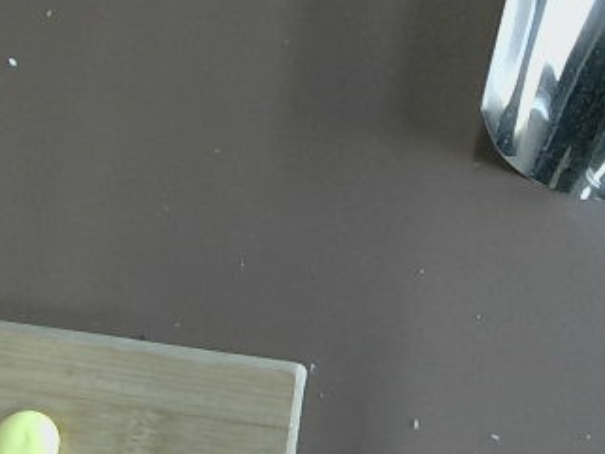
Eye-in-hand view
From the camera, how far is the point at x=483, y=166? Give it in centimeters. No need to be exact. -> Estimated at 32 centimeters.
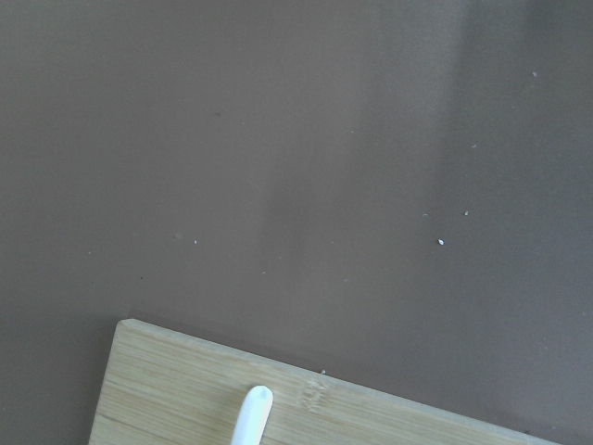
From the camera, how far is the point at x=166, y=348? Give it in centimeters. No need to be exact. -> Estimated at 29 centimeters.
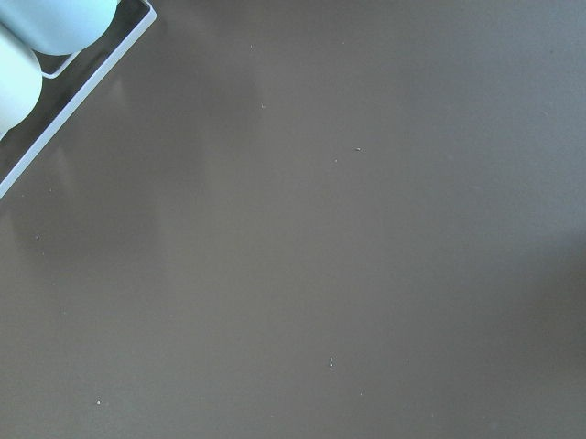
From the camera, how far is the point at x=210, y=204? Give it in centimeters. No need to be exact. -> Estimated at 37 centimeters.
